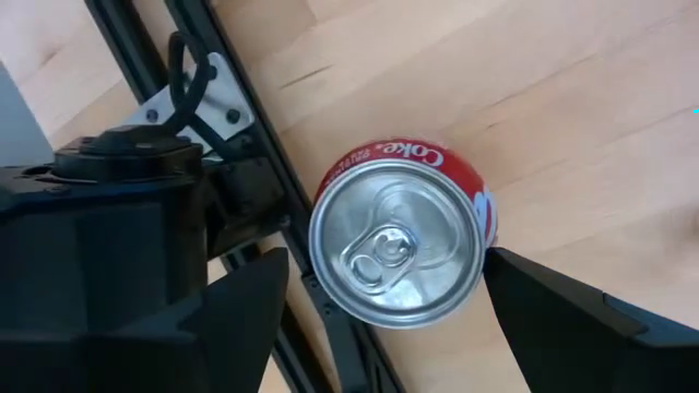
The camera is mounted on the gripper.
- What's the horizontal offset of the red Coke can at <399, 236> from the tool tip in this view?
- Right by 0.4 centimeters
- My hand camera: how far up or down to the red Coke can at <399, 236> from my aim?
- Up by 0.8 centimeters
